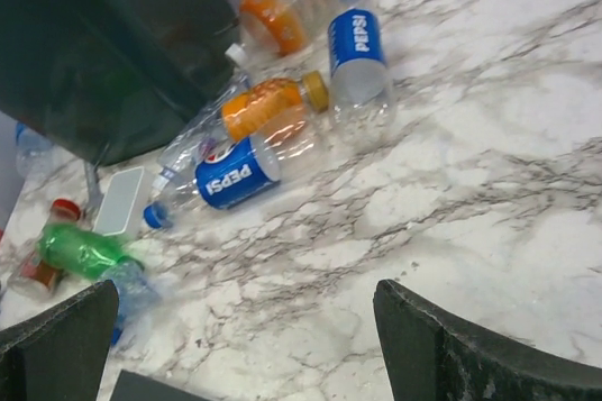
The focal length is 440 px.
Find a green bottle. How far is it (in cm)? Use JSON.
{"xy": [71, 248], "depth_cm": 55.2}
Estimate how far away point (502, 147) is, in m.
0.36
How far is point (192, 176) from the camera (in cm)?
52.7
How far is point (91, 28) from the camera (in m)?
0.44
